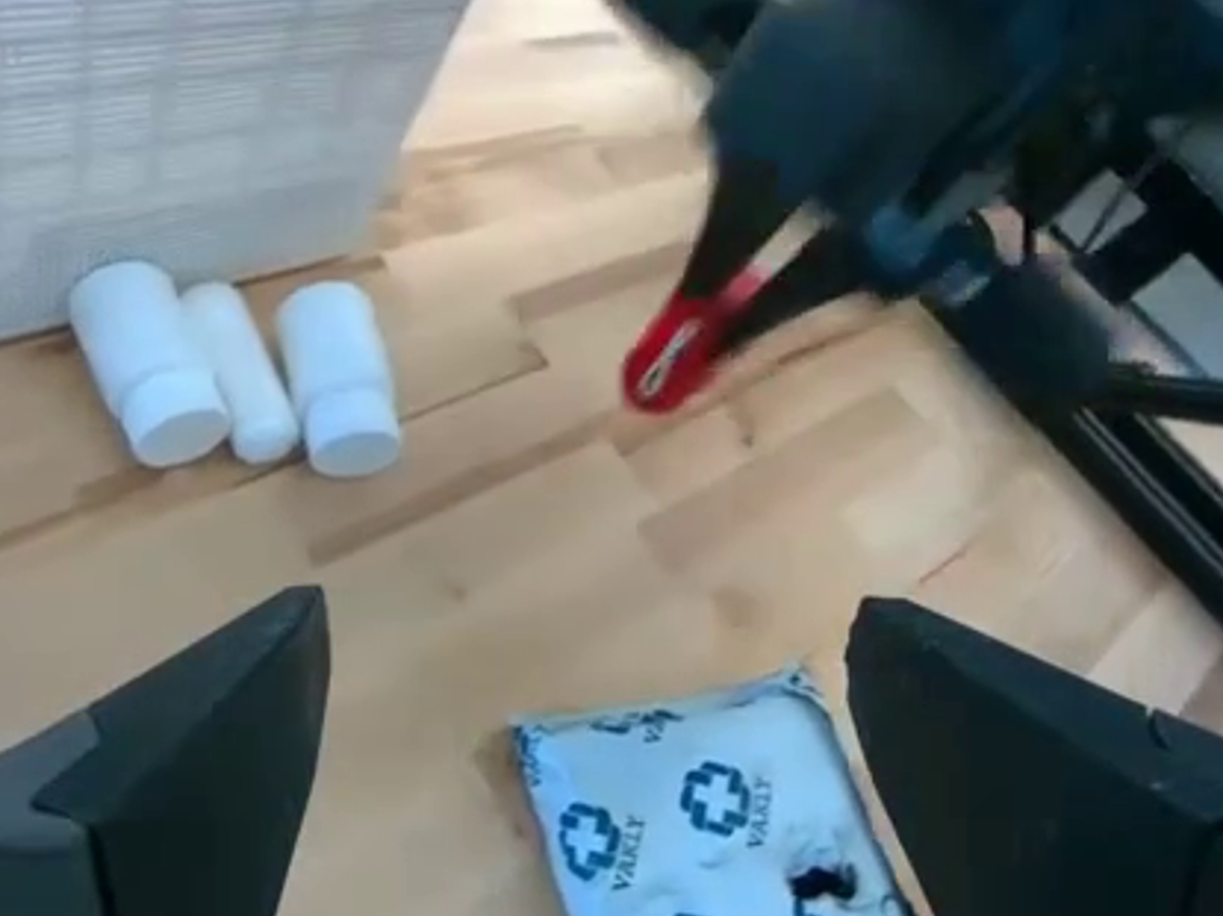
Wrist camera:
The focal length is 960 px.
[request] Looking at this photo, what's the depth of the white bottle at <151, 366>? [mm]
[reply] 347 mm
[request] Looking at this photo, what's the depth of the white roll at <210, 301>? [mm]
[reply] 382 mm
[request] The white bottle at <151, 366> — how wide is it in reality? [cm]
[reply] 3.7 cm
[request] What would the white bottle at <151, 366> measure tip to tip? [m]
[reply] 0.080 m
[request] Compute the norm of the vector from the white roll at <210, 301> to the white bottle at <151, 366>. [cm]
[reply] 4.8 cm
